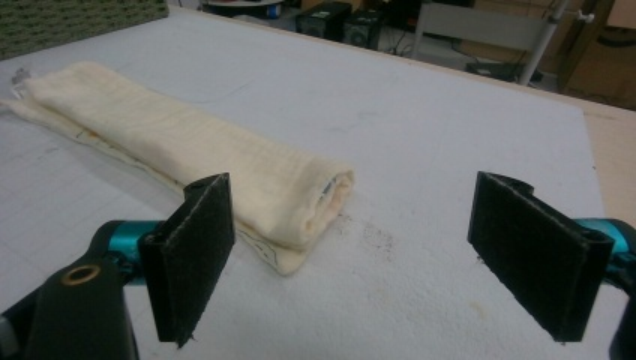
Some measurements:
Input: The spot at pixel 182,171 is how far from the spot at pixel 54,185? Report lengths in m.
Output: approx 0.095 meters
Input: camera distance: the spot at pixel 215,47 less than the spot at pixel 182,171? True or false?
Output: false
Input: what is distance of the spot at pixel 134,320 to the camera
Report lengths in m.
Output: Roughly 0.154 meters.
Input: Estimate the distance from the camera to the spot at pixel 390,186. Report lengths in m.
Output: That's 0.237 meters.
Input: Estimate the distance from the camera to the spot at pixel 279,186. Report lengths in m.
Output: It's roughly 0.209 meters from the lens.
